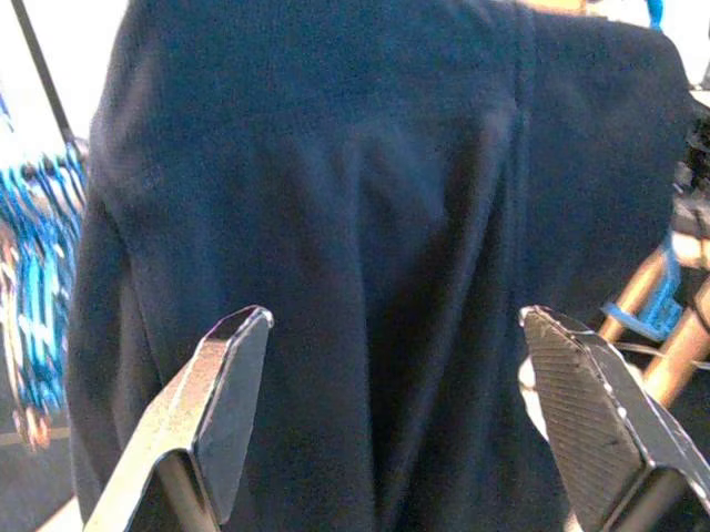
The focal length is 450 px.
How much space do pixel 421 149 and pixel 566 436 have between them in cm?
9.8

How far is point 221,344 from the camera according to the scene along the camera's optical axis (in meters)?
0.087

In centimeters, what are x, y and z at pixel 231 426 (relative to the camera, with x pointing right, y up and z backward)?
(-2.3, -2.9, -8.1)

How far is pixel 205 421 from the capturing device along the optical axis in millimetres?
71

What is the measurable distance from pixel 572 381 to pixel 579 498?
0.021 m

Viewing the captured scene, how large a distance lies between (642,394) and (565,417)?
0.018m

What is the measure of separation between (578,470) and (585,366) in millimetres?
19

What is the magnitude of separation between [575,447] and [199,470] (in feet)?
0.220

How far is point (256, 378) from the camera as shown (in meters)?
0.099

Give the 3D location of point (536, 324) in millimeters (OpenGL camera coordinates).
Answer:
(41, -14, -104)

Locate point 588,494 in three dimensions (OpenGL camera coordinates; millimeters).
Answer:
(40, -41, -79)

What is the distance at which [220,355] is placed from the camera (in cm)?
8.3

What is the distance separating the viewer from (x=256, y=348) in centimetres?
9.8

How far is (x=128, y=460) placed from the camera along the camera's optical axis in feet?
0.217

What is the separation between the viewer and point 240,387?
0.087m

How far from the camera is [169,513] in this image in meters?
0.067

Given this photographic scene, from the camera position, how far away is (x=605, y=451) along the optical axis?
0.074 m

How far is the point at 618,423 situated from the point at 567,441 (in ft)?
0.061
